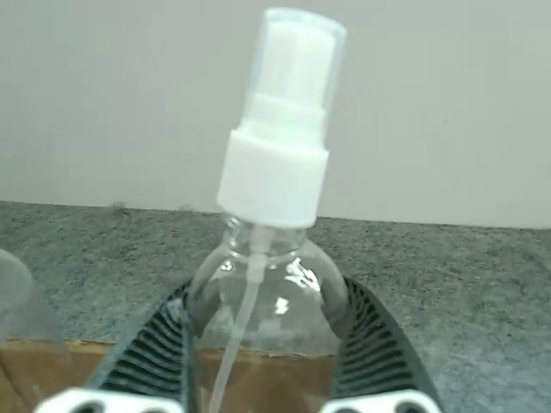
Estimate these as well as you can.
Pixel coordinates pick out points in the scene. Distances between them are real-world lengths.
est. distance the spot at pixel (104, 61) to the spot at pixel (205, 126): 8.5 centimetres.
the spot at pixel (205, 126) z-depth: 28.8 centimetres.
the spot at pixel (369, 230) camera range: 28.1 centimetres.
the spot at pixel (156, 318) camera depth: 9.7 centimetres.
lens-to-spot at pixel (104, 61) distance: 28.1 centimetres.
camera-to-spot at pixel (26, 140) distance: 33.2 centimetres.
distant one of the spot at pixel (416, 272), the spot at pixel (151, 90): The spot at pixel (151, 90).
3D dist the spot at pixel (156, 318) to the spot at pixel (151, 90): 22.8 centimetres.
